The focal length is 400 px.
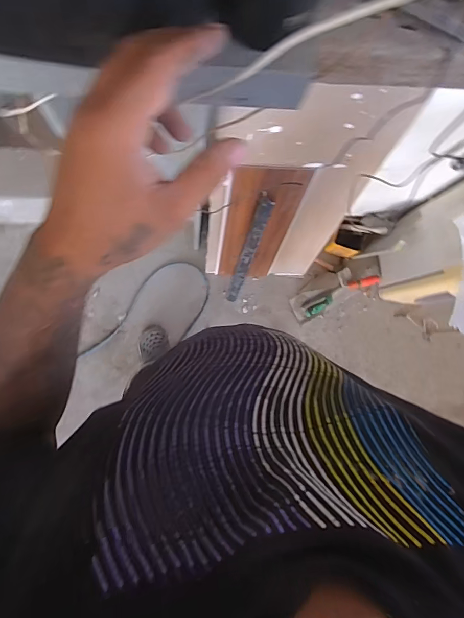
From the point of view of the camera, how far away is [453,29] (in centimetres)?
33.9

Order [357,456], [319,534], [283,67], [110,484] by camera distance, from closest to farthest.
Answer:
[319,534] < [110,484] < [357,456] < [283,67]

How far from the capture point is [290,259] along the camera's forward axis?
1447mm

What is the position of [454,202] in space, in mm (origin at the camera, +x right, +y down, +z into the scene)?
(626, -300, 1111)

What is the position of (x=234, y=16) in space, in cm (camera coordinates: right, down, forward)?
(0.2, -21.2, 28.6)

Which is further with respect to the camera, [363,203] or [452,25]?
[363,203]

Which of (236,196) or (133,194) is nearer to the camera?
(133,194)

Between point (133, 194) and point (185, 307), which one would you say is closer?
point (133, 194)

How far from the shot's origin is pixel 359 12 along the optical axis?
18.7cm

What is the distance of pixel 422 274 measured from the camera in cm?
136.8

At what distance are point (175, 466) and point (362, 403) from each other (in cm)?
16.7

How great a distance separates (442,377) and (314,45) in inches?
64.84

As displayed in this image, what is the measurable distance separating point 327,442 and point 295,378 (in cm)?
10.2

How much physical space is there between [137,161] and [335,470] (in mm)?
229

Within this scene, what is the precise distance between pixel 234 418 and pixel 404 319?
4.809ft

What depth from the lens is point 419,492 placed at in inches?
9.90

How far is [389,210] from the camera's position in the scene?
1.350 meters

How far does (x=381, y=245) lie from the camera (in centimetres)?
139.8

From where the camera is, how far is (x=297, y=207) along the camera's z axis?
1086 millimetres

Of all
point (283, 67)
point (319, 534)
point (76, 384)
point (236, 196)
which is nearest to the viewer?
point (319, 534)

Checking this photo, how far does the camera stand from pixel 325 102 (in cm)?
77.9

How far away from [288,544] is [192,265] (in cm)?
134.7

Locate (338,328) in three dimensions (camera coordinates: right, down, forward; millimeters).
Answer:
(420, 78, 1558)
